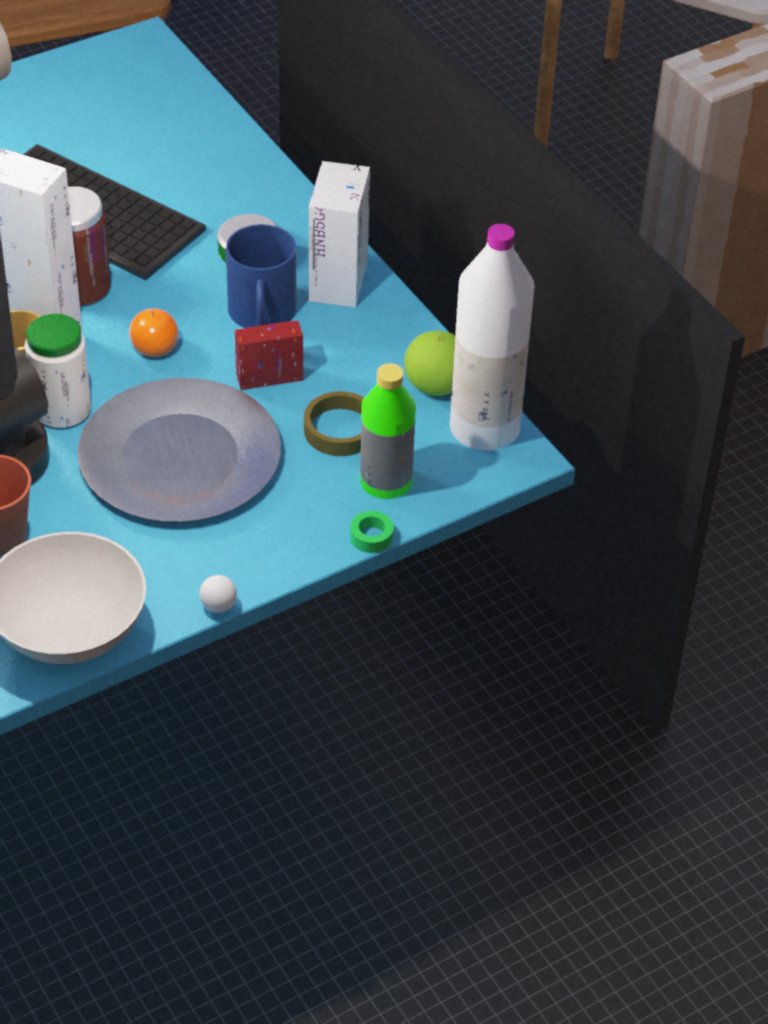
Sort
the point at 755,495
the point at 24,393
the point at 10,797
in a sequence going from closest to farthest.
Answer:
the point at 24,393
the point at 10,797
the point at 755,495

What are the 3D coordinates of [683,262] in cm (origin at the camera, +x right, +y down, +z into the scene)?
(48.5, -40.4, 352.8)

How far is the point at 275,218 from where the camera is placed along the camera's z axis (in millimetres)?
2993

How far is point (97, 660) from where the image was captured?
8.042 feet

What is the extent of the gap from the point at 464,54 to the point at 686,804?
6.102 feet

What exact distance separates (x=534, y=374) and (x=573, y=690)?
49.1cm

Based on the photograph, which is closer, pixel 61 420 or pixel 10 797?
pixel 61 420

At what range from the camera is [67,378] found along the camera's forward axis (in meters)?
2.640

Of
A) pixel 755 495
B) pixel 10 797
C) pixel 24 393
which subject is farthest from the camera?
pixel 755 495

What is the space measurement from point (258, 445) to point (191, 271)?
35.3 centimetres

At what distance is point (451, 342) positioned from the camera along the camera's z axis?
2718mm

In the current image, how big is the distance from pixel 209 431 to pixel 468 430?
32.1cm

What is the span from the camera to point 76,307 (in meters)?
2.776

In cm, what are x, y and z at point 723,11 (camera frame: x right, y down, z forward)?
(58.4, -86.2, 374.8)

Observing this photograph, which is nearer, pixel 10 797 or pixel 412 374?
pixel 412 374

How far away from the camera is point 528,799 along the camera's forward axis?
3143 mm

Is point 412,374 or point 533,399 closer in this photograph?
point 412,374

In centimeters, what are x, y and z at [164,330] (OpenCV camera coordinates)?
(-27.8, -23.0, 275.8)

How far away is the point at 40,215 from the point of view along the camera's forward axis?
2.614 m

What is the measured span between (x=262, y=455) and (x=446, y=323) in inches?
29.76

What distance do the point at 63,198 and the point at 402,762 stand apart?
1.010m

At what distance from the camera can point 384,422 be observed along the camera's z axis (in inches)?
100.07

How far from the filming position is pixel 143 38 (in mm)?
3275
